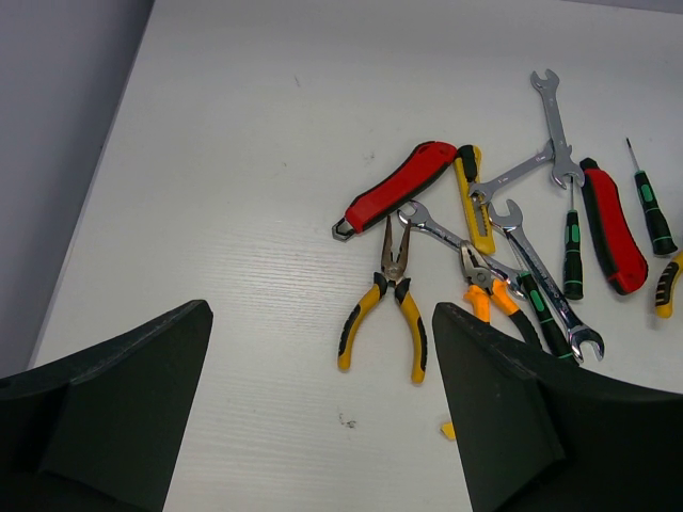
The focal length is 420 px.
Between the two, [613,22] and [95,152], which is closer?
[95,152]

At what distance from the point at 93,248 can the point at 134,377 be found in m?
0.372

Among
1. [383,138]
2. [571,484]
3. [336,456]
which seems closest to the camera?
[571,484]

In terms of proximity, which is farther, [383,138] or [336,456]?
[383,138]

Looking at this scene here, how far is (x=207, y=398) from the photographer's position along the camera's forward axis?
0.366m

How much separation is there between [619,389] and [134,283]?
40.7cm

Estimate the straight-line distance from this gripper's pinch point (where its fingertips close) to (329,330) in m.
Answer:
0.245

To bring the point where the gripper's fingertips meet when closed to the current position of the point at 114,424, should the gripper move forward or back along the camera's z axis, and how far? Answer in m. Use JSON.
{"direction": "back", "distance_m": 0.063}

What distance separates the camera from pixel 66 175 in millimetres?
434

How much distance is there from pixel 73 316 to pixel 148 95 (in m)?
0.258

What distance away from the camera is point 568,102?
491 millimetres

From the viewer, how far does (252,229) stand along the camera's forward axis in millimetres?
421

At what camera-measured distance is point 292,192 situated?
43.7 cm

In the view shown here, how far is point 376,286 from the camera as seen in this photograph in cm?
39.4

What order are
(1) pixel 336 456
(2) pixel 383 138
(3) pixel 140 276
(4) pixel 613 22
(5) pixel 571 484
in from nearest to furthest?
(5) pixel 571 484 → (1) pixel 336 456 → (3) pixel 140 276 → (2) pixel 383 138 → (4) pixel 613 22

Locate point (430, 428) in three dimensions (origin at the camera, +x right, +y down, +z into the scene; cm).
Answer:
(8.2, 14.5, 36.4)

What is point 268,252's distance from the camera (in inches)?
16.28

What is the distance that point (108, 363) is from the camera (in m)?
0.087

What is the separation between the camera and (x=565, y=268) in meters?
0.414

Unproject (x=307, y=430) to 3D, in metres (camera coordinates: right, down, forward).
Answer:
(-0.025, 0.145, 0.360)

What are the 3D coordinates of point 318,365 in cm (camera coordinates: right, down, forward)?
(-1.7, 9.3, 37.9)

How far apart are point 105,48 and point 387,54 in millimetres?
333

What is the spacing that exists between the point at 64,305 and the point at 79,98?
0.226 metres

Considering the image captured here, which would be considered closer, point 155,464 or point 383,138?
point 155,464

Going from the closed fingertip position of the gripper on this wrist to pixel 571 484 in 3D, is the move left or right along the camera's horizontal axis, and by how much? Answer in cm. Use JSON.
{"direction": "right", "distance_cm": 4.4}

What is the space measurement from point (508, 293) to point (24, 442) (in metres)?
0.410

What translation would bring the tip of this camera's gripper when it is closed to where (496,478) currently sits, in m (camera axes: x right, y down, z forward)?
(0.042, 0.032, -0.056)
